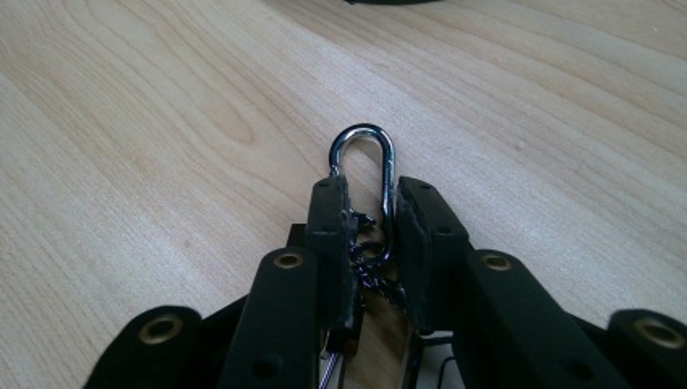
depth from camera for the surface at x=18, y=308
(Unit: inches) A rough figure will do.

4 in.

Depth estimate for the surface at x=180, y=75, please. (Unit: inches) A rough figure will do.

5 in.

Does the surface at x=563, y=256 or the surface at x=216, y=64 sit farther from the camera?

The surface at x=216, y=64.

